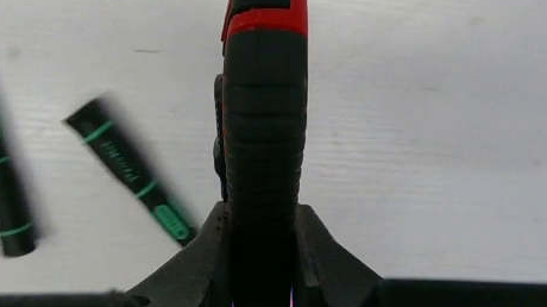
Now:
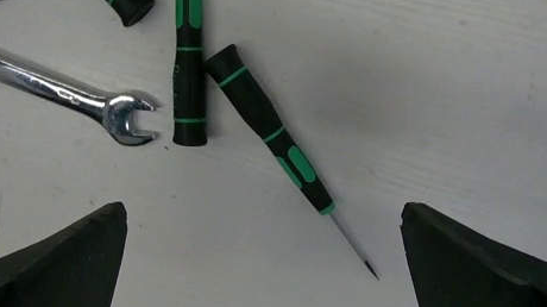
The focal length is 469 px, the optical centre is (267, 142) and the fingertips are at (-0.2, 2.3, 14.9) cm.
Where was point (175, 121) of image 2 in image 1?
out of view
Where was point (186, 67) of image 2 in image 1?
out of view
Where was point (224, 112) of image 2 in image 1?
[51, 211]
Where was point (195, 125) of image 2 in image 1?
[19, 235]
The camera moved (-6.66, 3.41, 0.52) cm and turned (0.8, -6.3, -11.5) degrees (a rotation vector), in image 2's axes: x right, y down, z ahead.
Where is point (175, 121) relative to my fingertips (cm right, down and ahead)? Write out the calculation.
Same point in image 1: out of view, so can't triangulate
Depth ≈ 23.2 cm
Right of the camera = (x − centre x) × depth / focal length = (175 − 267) × 23.2 / 469 = -4.6 cm
Down from the camera = (y − centre y) × depth / focal length = (121 − 142) × 23.2 / 469 = -1.0 cm
Offset = (right, down, depth) − fingertips = (-4.6, -1.0, 23.2) − (-0.2, 2.3, 14.9) = (-4.4, -3.3, 8.3) cm
Would closing now pinch that exact spot? no
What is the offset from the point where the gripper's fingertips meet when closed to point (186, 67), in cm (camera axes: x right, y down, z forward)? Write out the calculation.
Same point in image 1: out of view, so can't triangulate
Depth ≈ 22.5 cm
Right of the camera = (x − centre x) × depth / focal length = (186 − 267) × 22.5 / 469 = -3.9 cm
Down from the camera = (y − centre y) × depth / focal length = (67 − 142) × 22.5 / 469 = -3.6 cm
Offset = (right, down, depth) − fingertips = (-3.9, -3.6, 22.5) − (-0.2, 2.3, 14.9) = (-3.7, -5.9, 7.6) cm
Would closing now pinch that exact spot? no
